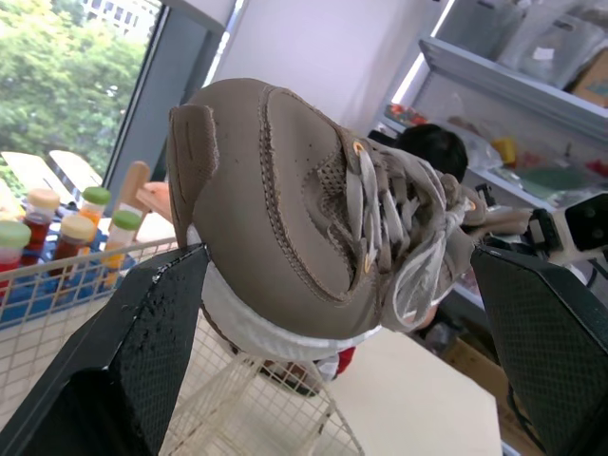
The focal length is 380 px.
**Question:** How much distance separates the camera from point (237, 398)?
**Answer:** About 40.8 cm.

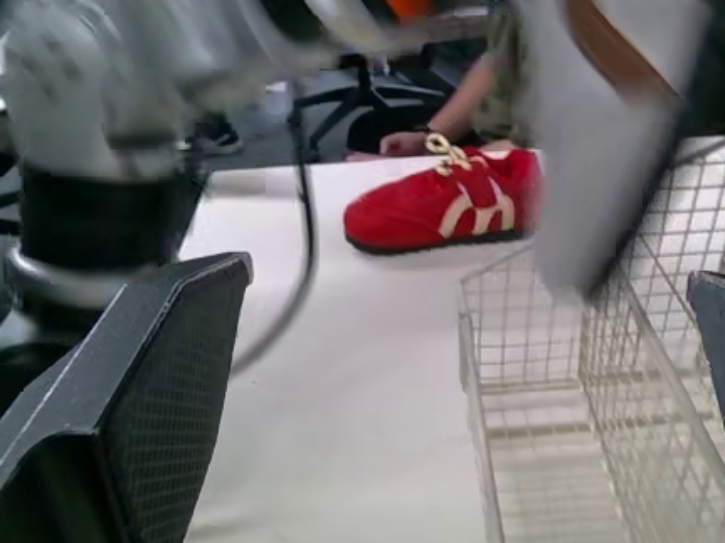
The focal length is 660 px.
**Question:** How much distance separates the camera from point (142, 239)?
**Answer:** About 26.0 cm.

